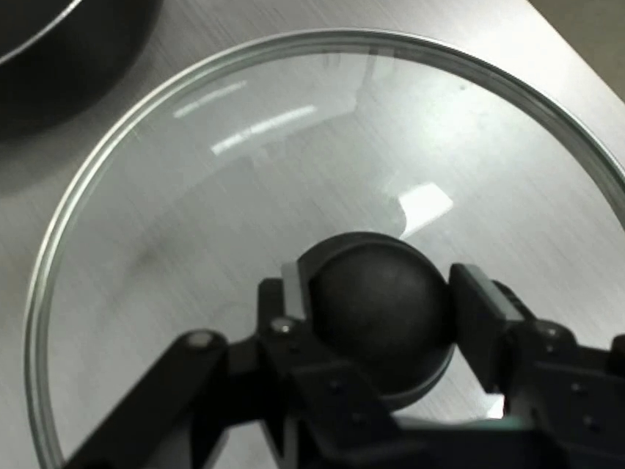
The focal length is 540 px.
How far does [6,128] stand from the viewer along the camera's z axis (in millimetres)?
299

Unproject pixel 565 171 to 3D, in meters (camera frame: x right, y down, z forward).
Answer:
(0.160, -0.040, 0.352)

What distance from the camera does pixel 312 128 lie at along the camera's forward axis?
35.6 cm

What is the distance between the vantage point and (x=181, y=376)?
10.6 centimetres

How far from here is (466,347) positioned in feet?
0.509

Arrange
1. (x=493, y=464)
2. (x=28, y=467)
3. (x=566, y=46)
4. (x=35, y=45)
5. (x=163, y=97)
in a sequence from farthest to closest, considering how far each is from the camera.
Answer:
1. (x=566, y=46)
2. (x=28, y=467)
3. (x=35, y=45)
4. (x=163, y=97)
5. (x=493, y=464)

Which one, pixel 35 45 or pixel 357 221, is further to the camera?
pixel 357 221

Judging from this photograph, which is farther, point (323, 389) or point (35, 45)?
point (35, 45)

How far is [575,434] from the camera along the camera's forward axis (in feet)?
0.294

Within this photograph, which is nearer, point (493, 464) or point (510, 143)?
point (493, 464)

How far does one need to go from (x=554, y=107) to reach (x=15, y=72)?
247 mm

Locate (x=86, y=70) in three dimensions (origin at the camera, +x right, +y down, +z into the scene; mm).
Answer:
(-129, -94, 301)

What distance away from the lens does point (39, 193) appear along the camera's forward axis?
34.5 centimetres

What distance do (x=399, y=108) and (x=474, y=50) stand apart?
0.065m

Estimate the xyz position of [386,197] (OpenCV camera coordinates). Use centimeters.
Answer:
(4.7, -2.4, 34.9)

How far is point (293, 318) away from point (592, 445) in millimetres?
65

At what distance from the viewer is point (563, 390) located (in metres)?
0.100

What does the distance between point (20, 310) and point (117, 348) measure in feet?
0.223

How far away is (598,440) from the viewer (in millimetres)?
89

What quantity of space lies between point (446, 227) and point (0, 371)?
295 mm

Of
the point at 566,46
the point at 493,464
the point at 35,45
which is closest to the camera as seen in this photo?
the point at 493,464

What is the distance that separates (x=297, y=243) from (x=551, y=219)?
0.159 m

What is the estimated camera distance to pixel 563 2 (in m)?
1.194
